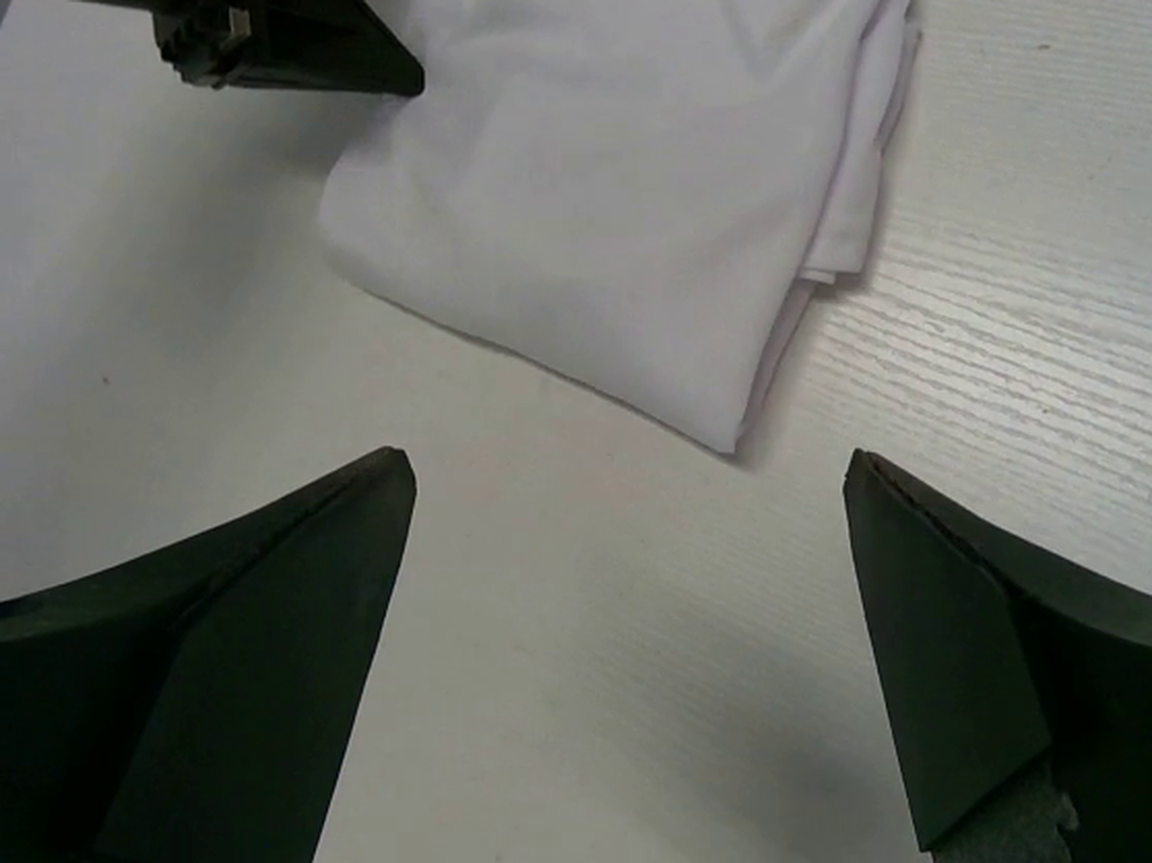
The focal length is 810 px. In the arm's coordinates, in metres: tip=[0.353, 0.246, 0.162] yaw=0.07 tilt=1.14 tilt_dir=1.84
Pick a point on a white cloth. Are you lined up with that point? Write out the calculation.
White cloth: at (622, 184)
Spot straight below the gripper: (810, 512)
Error right in the picture ≈ -0.072 m
Error up in the picture ≈ 0.132 m
Picture right, in the arm's axes = (cos(yaw), sin(yaw)) = (cos(0.07), sin(0.07)) = (0.998, 0.070)
Picture up, in the arm's axes = (-sin(yaw), cos(yaw)) = (-0.070, 0.998)
Move = error right × picture right + error up × picture up = -0.072 × (0.998, 0.070) + 0.132 × (-0.070, 0.998) = (-0.081, 0.127) m
Goal = tip + move = (0.353, 0.246) + (-0.081, 0.127) = (0.272, 0.373) m
Distance to move = √((-0.081)² + 0.127²) = 0.151 m
Lined up (within 0.02 m)? 0.151 ≥ 0.02, so no
